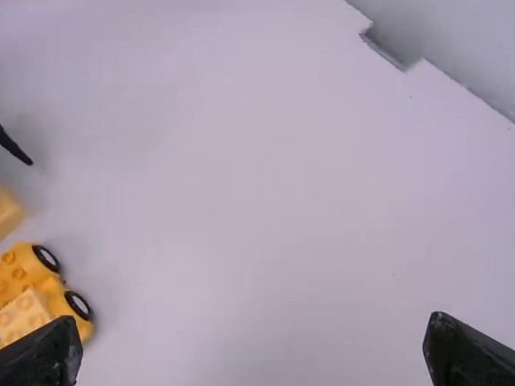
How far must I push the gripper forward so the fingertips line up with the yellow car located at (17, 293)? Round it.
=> Along the gripper's pointing direction, the yellow car located at (17, 293) lies ahead of the fingertips by 14 centimeters.
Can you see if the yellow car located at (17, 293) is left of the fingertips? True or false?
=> true
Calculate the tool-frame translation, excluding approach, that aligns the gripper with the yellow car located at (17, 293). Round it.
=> To center the yellow car located at (17, 293) on the tool axis, the gripper moves 18 centimeters to the left and 10 centimeters down.
